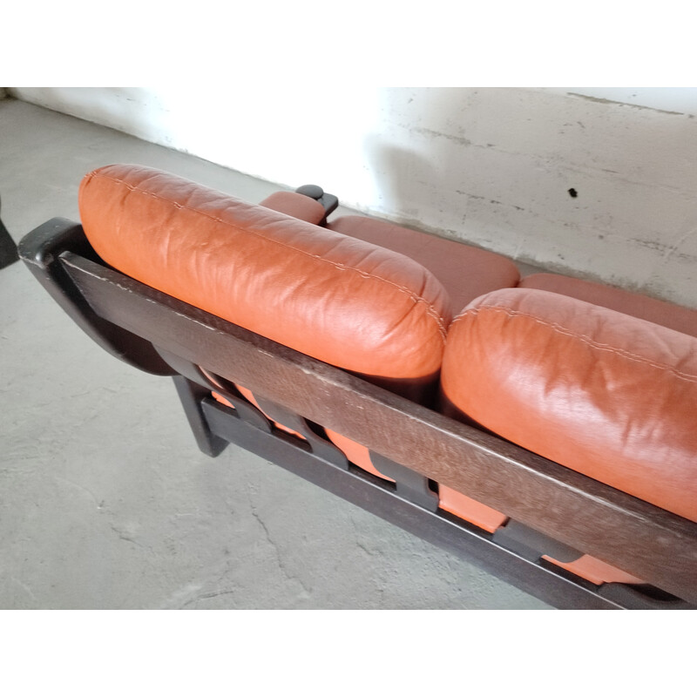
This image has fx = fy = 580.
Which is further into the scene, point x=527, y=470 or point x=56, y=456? Point x=56, y=456.
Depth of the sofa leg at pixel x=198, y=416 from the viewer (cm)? 118 cm.
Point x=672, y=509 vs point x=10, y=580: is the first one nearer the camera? Yes.
